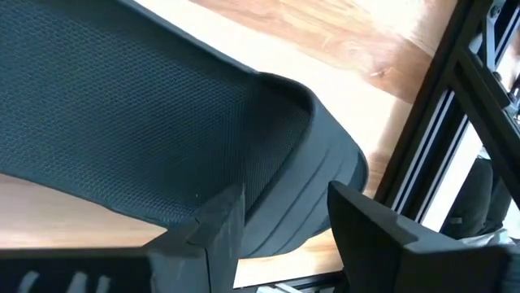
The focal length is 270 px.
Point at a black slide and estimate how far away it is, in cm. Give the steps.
Position in the image: (145, 123)
Edges: (138, 218), (200, 42)
Size in pixels = sqrt((200 - 138)^2 + (218 - 42)^2) = 187 px
Real size ≈ 9.2 cm
Depth = focal length * real size / size in pixels = 270 * 9.2 / 187 = 13.3 cm
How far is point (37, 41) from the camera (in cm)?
9.7
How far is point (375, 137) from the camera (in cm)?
23.1
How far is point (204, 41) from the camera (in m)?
0.133
